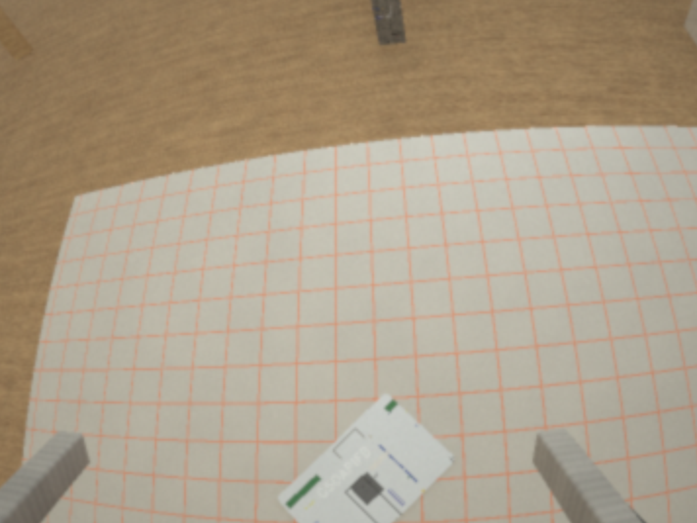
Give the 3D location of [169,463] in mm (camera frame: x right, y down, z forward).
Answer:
(-110, 121, 262)

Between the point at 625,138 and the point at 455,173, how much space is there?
13.5 centimetres

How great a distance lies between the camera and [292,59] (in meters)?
1.605

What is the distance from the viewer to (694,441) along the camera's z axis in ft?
0.690

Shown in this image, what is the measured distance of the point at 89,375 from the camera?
0.985ft

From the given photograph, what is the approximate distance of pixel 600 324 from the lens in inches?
9.97

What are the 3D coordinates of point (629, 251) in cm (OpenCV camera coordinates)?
(17.7, -0.9, 26.9)

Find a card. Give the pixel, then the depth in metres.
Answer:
(365, 480), 0.239 metres

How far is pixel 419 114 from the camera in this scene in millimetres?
1375

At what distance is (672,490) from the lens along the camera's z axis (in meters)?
0.201

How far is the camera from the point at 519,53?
1.435 meters

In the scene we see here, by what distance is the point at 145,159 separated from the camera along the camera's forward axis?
1.520 meters
